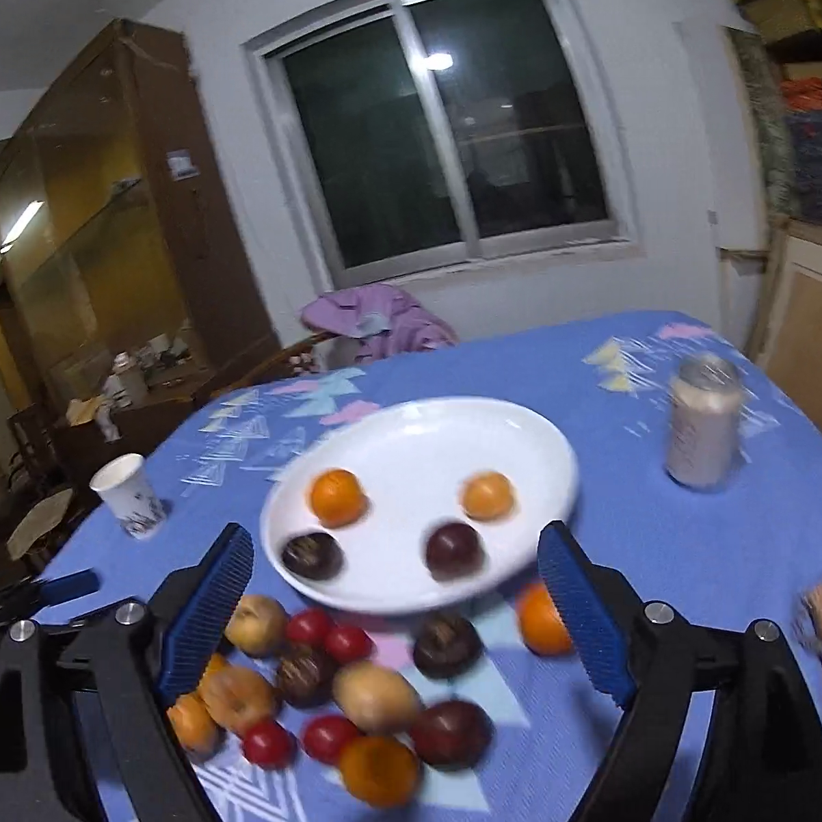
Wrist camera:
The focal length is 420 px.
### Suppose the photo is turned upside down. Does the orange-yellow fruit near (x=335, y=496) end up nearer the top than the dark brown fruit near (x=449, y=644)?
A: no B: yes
A

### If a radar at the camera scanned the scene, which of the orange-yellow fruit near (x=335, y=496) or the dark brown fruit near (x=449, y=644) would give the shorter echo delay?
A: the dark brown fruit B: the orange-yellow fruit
A

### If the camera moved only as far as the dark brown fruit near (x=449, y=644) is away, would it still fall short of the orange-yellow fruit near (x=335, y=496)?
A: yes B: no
A

